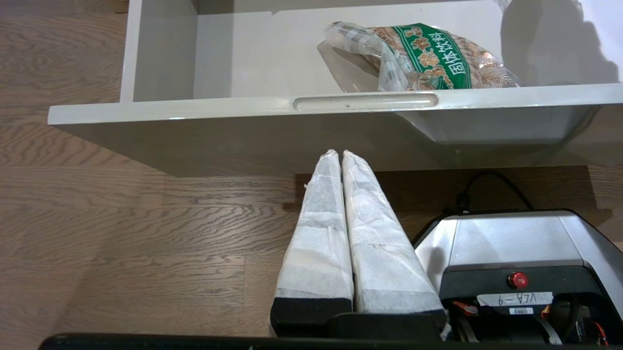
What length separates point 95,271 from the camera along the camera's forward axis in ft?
2.78

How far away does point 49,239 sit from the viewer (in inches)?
34.39

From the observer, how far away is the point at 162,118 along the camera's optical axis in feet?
0.89

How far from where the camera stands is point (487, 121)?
285 mm

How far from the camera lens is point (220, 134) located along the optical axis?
1.001 feet

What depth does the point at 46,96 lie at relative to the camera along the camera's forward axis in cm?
96.7

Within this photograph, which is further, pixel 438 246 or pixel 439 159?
pixel 438 246

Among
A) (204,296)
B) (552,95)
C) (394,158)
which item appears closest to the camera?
(552,95)

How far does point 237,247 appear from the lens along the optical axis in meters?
0.84

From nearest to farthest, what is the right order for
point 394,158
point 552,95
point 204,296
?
point 552,95 → point 394,158 → point 204,296

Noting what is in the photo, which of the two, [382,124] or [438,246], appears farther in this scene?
[438,246]

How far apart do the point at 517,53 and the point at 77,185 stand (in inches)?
43.08

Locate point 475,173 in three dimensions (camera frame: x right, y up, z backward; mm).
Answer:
(431, 18, -841)

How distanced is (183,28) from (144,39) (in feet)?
0.43

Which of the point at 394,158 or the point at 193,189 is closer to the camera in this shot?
the point at 394,158

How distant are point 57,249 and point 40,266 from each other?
6.0 cm

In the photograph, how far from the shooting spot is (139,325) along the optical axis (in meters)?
0.81

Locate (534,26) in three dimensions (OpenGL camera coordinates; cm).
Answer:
(34.7, 24.2, -49.4)

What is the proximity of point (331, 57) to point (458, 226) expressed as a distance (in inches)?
14.99

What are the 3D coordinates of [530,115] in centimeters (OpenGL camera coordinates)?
(19.0, 5.6, -27.6)

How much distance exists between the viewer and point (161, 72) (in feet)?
1.31

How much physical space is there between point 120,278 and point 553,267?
990 mm

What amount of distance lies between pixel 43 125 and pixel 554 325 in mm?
1395
